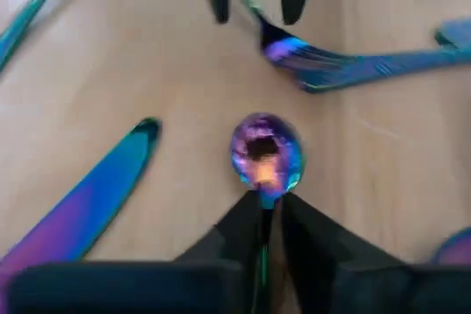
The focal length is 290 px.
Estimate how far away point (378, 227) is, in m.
0.113
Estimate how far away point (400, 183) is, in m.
0.123
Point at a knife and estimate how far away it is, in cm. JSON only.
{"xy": [60, 239], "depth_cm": 9.6}
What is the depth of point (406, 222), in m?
0.115
